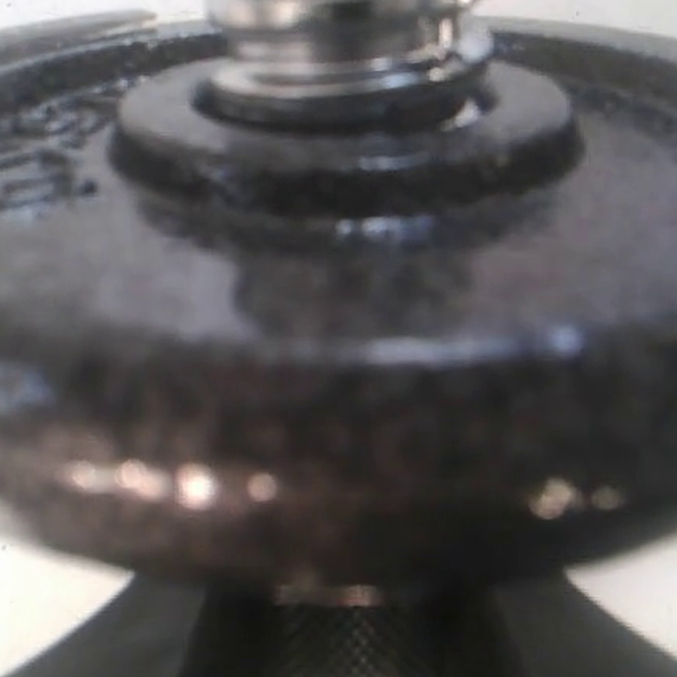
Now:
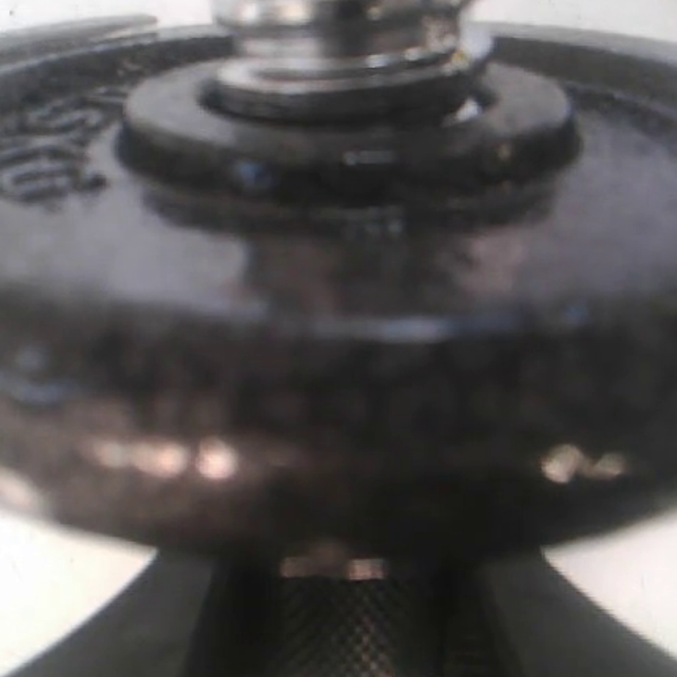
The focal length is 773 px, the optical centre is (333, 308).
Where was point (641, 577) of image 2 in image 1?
[668, 604]
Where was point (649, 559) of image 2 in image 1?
out of view
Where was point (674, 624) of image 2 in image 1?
out of view
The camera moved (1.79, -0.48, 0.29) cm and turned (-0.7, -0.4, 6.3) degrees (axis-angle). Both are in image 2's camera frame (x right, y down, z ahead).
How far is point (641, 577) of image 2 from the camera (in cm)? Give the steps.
In image 1: (668, 604)
Lens distortion: small
Without the rotation = (668, 604) rotated by (0.7, 0.4, -6.3) degrees = (703, 555)
Disparity in x = 703 - 641 = 62 px
Pixels from centre = 703 - 333 = 370 px
Depth = (focal length × move right - pixels from centre × move ahead) / disparity = (773 × 1.79 - 370 × 0.29) / 62 = (1383.67 - 107.3) / 62 = 1276.37 / 62 = 20.6 cm
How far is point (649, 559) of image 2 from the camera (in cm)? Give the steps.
In image 1: out of view, so can't triangulate
Depth by eye ≈ 20.9 cm
